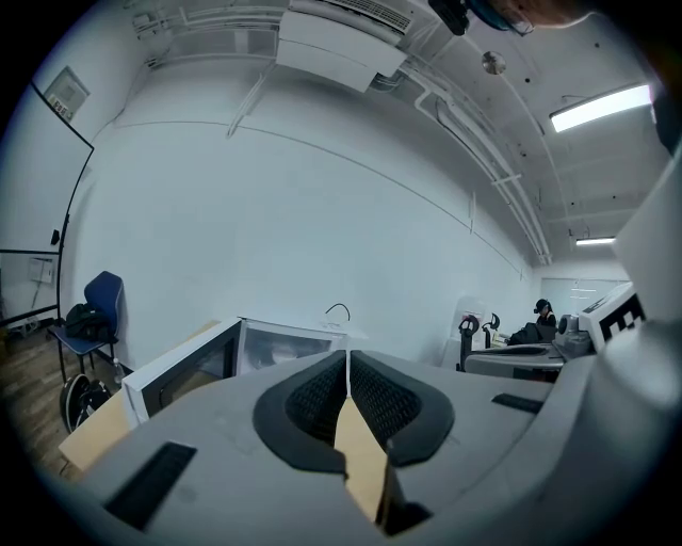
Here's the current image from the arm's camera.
So is the microwave @ (278, 347) further from the camera than 0.32 meters, would you say?
[A] Yes [B] No
[A] Yes
How far off is pixel (315, 169) from whoever took this picture?
[A] 2.22 meters [B] 1.01 meters [C] 1.50 meters [D] 0.68 meters
[B] 1.01 meters
Quick one: depth of pixel (328, 271)?
[A] 1.04 meters [B] 0.51 meters
[A] 1.04 meters
Is the camera more than 0.67 meters away from pixel (379, 305)?
[A] Yes [B] No
[A] Yes
